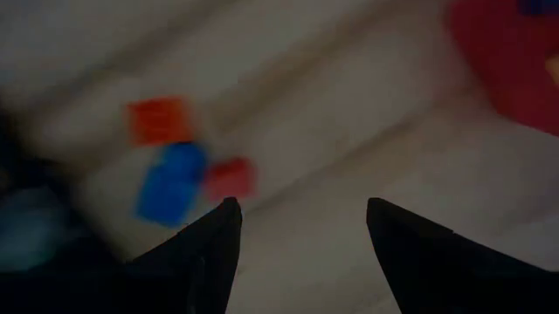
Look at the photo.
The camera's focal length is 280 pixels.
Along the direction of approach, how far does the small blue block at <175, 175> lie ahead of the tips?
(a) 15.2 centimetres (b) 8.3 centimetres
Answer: b
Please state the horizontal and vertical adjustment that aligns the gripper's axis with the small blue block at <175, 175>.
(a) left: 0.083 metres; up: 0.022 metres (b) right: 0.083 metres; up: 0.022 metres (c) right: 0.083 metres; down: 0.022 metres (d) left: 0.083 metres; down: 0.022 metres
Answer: d
